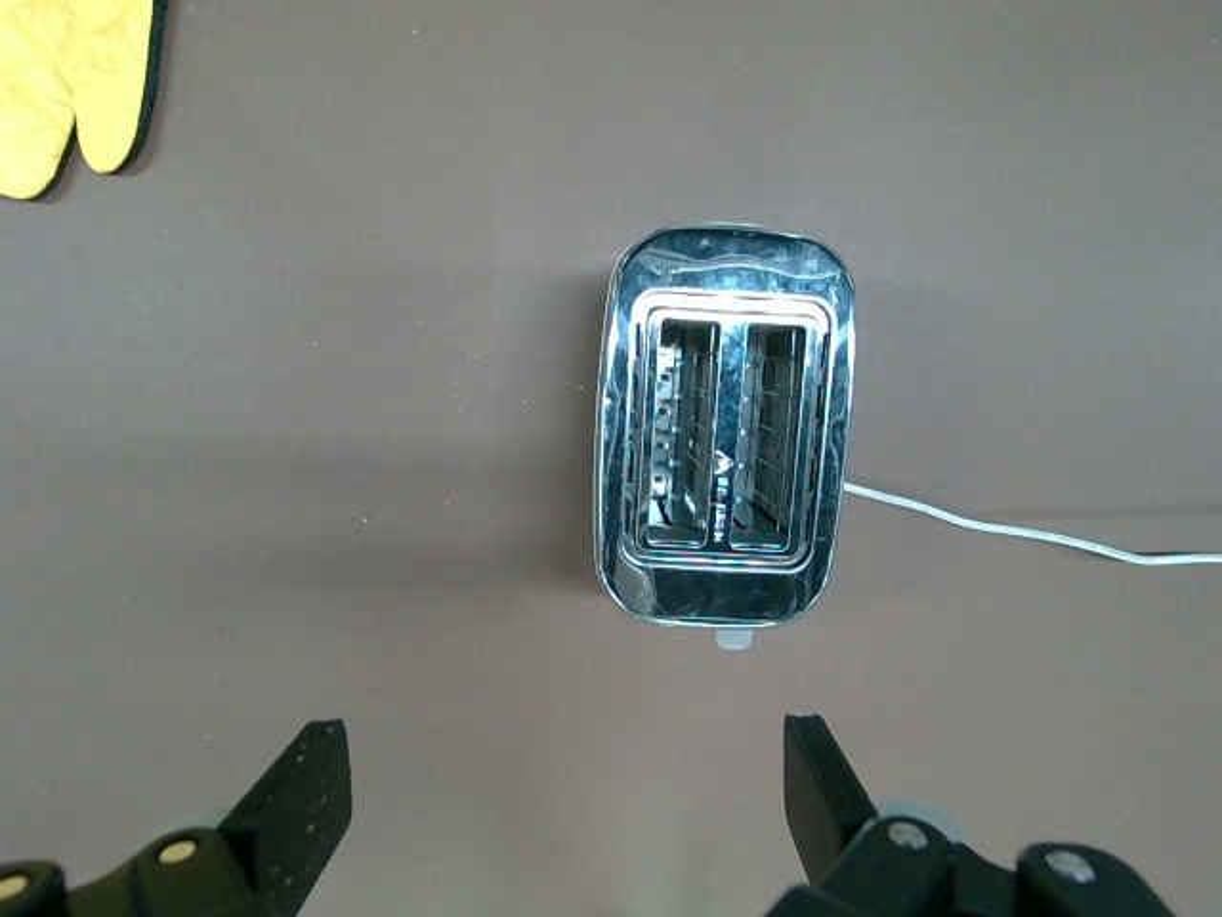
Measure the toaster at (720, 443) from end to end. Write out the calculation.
Actual span: about 24.4 cm
Endpoints: (709, 625), (735, 227)
Apparent span = sqrt((735 - 709)^2 + (625 - 227)^2) = 399 px
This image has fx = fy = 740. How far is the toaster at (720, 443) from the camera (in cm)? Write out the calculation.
Depth = focal length * actual span / apparent span = 740 * 24.4 / 399 = 45.3 cm
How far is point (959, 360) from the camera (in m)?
0.630
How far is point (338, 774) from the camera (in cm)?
15.2
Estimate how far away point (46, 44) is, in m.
0.574
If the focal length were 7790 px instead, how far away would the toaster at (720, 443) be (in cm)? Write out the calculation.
Depth = focal length * actual span / apparent span = 7790 * 24.4 / 399 = 476.4 cm
